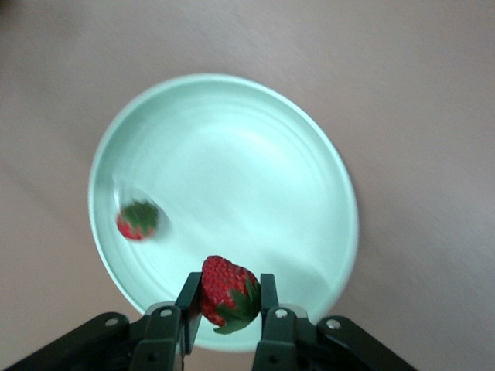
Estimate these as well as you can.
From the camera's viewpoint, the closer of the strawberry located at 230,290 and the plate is the strawberry.
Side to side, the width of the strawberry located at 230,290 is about 29 mm.
